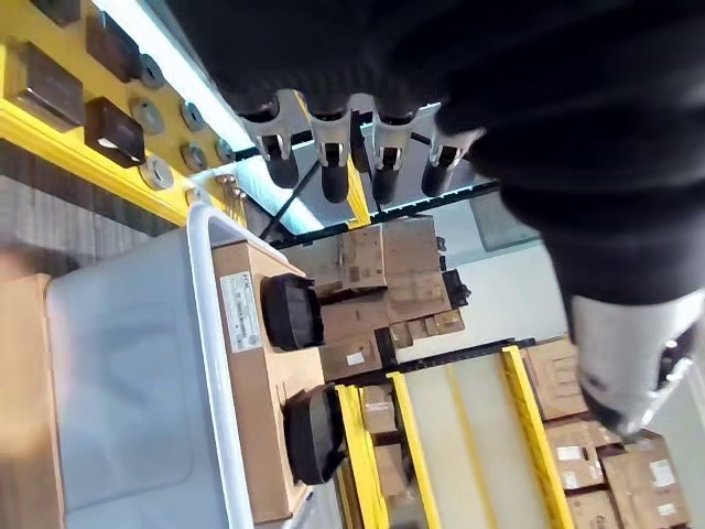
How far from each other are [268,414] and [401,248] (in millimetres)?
1431

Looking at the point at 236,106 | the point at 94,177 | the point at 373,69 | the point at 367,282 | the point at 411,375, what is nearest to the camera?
the point at 373,69

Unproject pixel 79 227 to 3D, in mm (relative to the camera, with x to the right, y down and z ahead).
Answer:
(-638, -134, 766)

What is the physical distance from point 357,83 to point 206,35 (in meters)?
0.029

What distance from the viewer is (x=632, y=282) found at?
93mm

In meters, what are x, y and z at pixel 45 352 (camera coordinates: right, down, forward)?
(-0.489, 0.100, 0.522)

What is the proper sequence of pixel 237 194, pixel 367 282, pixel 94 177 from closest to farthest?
pixel 94 177 → pixel 237 194 → pixel 367 282

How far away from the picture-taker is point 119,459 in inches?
19.00

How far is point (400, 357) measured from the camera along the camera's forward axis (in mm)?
2240

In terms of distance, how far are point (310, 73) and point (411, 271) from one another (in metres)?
1.704

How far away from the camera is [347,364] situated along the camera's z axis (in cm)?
209.0

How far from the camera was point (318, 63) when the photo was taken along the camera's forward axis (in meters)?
0.062

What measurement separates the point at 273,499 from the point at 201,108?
116.3 centimetres

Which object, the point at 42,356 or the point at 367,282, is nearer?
the point at 42,356

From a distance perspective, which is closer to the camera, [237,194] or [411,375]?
[237,194]

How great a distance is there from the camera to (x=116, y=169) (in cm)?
72.8

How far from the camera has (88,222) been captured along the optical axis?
79.3cm

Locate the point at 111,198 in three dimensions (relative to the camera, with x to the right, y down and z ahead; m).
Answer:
(-0.642, -0.224, 0.869)

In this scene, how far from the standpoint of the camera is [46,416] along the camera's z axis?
1.653 feet

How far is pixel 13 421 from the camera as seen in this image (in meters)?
0.508

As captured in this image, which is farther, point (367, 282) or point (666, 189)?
point (367, 282)

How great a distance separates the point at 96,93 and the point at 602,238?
91.0 centimetres

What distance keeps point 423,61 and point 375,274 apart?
1704mm
